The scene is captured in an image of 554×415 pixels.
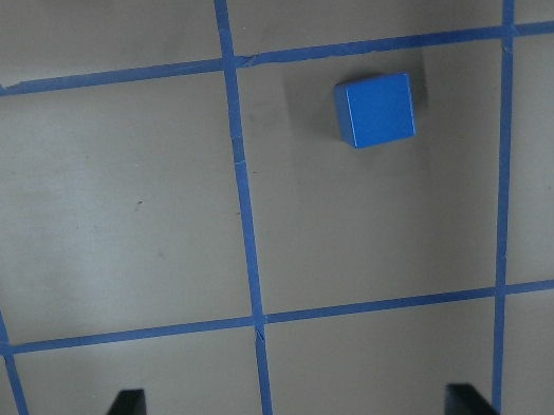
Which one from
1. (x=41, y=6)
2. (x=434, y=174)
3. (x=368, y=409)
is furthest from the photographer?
(x=368, y=409)

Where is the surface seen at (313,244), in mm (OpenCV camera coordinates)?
(34, 34, 457)

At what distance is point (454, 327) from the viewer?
49.1cm

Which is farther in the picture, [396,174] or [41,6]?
[396,174]

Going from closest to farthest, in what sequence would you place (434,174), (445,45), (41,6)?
(41,6) → (445,45) → (434,174)

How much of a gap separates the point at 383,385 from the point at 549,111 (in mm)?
302

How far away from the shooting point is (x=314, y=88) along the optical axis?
422 millimetres

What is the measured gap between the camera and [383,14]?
41.2cm

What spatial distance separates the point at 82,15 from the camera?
1.287 ft

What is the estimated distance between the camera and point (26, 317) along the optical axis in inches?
17.78

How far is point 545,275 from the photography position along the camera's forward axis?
48.4 cm

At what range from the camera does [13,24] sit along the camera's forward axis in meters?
0.389

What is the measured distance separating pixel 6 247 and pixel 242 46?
0.275 meters

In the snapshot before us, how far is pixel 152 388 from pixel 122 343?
57 millimetres

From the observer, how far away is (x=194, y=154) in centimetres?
42.7

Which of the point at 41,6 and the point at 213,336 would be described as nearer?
the point at 41,6

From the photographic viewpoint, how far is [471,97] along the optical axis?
435 mm

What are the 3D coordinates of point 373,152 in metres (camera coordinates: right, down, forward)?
(0.085, -0.048, 0.440)

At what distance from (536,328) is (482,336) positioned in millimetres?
55

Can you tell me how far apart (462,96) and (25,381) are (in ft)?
1.601

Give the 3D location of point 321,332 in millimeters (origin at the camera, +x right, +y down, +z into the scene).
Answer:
(44, 122, 481)

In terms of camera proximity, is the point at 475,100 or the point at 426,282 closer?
the point at 475,100

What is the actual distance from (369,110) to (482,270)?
20.9cm
